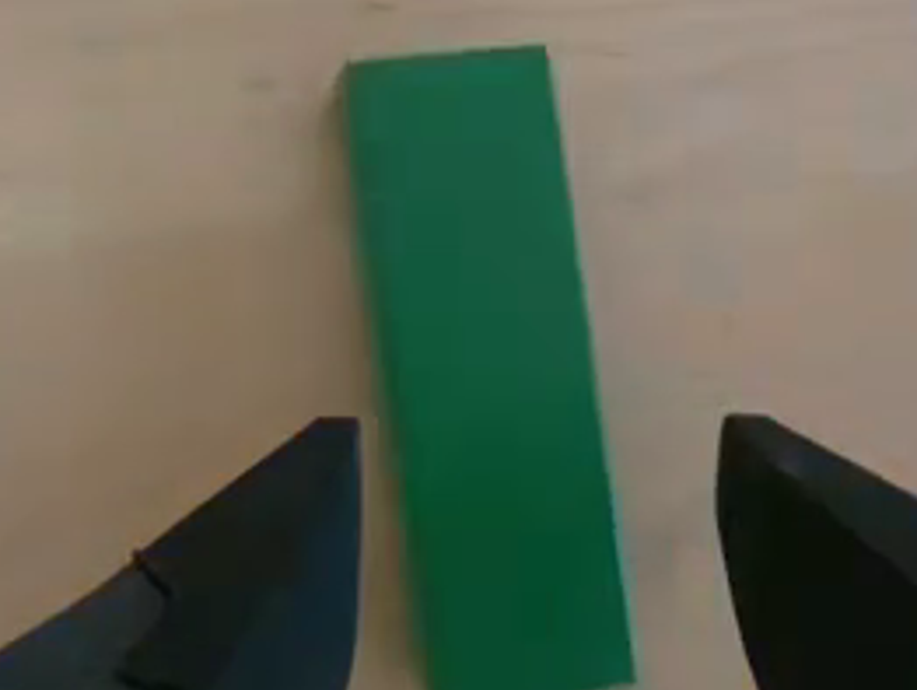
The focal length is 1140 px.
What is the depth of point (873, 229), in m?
0.147
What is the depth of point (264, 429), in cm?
12.5
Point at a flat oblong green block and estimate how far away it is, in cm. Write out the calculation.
Pixel: (488, 376)
Edges: (384, 395), (592, 363)
Size in pixels = √((592 - 384)² + (395 - 363)²) = 210 px
Actual size ≈ 2.3 cm
Depth = focal length · actual size / size in pixels = 1140 · 2.3 / 210 = 12.5 cm
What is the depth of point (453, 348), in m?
0.117
